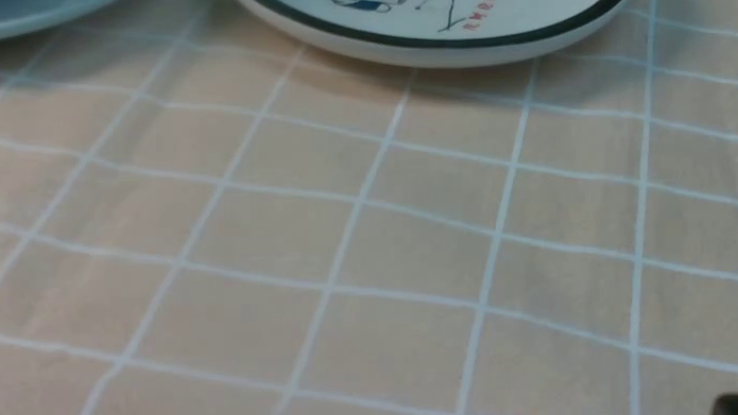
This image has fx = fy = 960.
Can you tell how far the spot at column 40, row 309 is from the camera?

roughly 304 millimetres

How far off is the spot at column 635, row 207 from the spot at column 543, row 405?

roughly 97 millimetres

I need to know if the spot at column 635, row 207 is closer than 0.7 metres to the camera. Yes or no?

yes

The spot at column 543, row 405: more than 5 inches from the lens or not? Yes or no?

yes

